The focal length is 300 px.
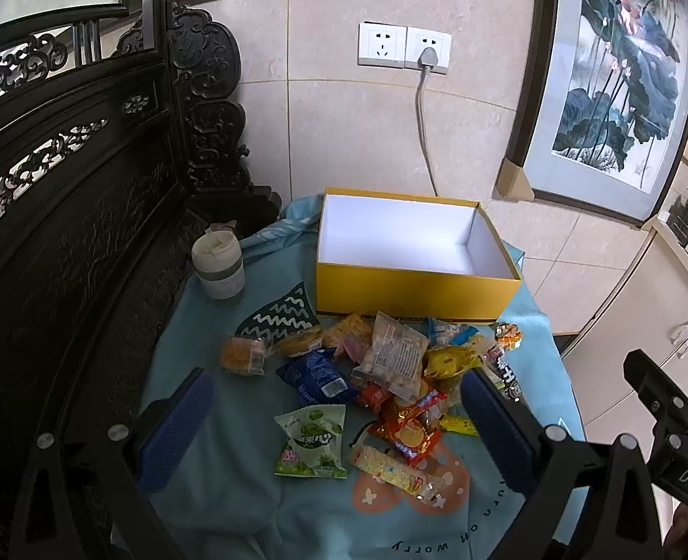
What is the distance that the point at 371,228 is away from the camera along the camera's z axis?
62.7cm

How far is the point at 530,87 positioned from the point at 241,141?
0.60 metres

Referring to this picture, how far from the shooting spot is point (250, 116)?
518mm

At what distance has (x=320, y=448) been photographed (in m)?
0.32

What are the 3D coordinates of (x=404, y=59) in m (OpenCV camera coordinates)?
(0.114, -0.401, 0.436)

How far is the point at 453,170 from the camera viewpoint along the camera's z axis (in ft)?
1.98

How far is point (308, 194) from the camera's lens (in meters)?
0.65

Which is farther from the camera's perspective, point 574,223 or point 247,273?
point 574,223

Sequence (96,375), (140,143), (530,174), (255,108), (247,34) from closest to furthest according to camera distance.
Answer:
(96,375) < (140,143) < (247,34) < (255,108) < (530,174)

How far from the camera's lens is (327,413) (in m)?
0.34

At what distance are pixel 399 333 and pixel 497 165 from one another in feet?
1.53

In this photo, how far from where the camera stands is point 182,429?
0.253 ft

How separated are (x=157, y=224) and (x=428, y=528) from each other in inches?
24.05

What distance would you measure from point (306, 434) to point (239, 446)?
0.09 m

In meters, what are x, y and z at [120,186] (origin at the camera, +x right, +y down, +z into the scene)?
(-0.317, -0.135, 0.327)

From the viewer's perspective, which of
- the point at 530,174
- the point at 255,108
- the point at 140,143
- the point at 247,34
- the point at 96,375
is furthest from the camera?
the point at 530,174

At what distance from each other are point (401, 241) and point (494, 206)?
26.5 cm

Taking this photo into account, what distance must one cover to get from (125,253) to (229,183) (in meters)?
0.26

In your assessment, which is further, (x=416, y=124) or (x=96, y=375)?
(x=416, y=124)

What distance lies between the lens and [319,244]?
1.430 ft

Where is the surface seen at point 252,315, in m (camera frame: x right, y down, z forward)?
(-0.153, 0.060, 0.488)

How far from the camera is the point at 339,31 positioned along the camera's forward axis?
402mm

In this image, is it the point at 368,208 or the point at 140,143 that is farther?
the point at 368,208
